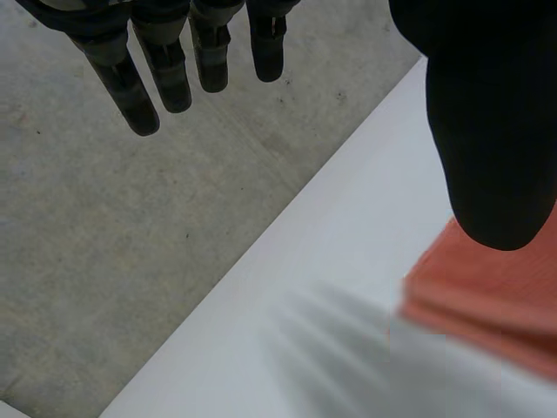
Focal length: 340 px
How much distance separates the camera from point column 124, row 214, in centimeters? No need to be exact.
57 centimeters.
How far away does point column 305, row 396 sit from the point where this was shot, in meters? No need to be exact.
0.28 meters.
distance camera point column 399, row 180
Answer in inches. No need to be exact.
17 inches.
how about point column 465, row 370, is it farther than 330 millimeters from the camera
Nope.
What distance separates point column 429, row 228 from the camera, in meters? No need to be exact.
0.32 meters.
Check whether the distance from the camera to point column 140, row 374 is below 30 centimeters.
Nope.
